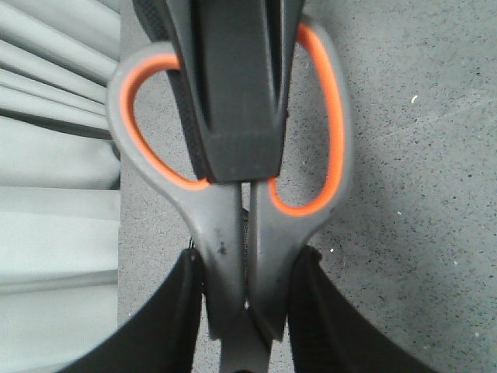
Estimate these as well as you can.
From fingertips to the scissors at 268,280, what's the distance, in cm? 1.2cm
